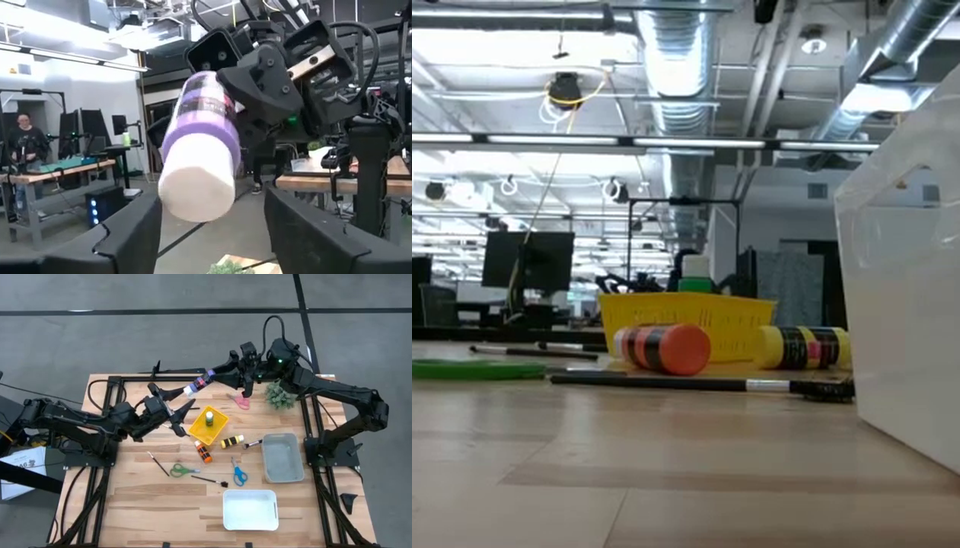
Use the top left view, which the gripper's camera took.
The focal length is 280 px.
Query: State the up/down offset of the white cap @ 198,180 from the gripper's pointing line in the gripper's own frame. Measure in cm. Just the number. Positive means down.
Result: -1.7
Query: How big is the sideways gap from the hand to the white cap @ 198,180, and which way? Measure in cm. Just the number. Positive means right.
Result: -0.8
